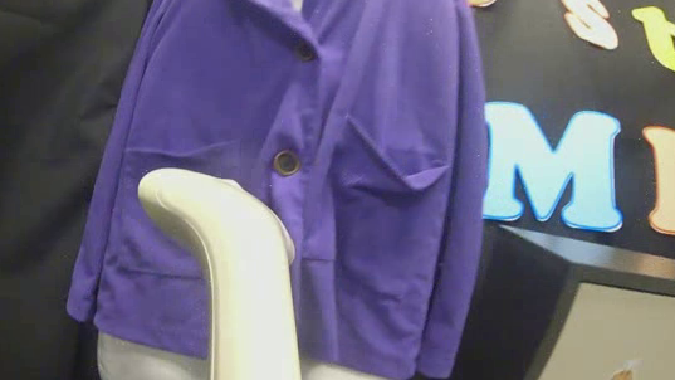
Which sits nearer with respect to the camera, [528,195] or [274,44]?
[274,44]

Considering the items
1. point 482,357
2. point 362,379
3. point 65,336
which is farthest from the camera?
point 65,336

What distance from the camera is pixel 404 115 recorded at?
374 mm

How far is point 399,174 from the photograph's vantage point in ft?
1.135

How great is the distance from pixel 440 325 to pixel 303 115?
257 mm

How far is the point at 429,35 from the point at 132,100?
320 millimetres

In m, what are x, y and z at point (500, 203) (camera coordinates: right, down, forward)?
(0.353, 0.025, 0.837)

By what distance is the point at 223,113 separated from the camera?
0.386 m

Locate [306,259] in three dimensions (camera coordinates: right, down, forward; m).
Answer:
(-0.025, 0.065, 0.333)

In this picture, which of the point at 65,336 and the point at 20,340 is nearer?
the point at 20,340

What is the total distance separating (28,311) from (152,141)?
2.304 ft

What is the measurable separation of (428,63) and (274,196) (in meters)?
0.209

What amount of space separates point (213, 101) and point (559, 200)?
757 mm

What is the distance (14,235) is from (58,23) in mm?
578

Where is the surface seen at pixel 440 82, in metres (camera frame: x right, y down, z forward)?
(0.102, -0.118, 0.378)

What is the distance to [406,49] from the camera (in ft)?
1.252

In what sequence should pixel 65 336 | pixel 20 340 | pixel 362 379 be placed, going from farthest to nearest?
pixel 65 336 → pixel 20 340 → pixel 362 379

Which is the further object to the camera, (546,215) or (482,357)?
(546,215)

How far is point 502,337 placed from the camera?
41.7 cm

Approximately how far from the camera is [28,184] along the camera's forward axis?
0.708m

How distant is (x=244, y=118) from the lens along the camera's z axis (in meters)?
0.384

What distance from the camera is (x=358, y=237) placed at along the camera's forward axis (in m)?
0.359

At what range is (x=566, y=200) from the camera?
81.3 cm
